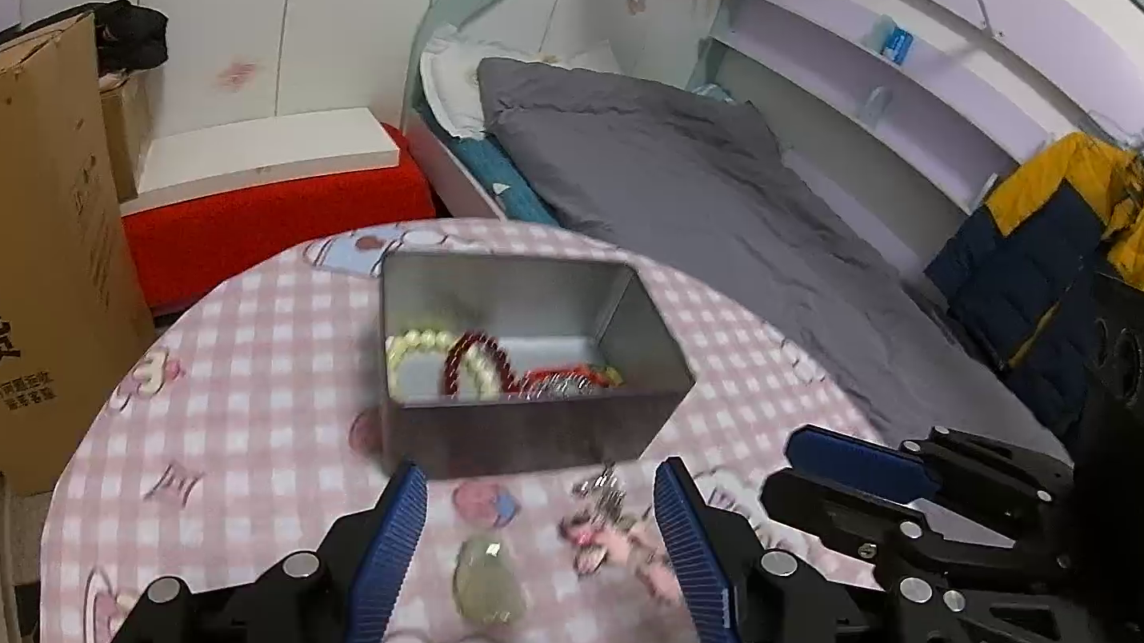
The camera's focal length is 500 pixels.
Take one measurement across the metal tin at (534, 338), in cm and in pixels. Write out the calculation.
Actual size ≈ 11.3 cm
Edge pixels: (529, 471), (538, 256)
Size in the image = √((538 − 529)² + (471 − 256)²) = 215 px
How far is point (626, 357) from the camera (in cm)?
28.7
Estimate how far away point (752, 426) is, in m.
0.312
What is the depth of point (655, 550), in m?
0.231
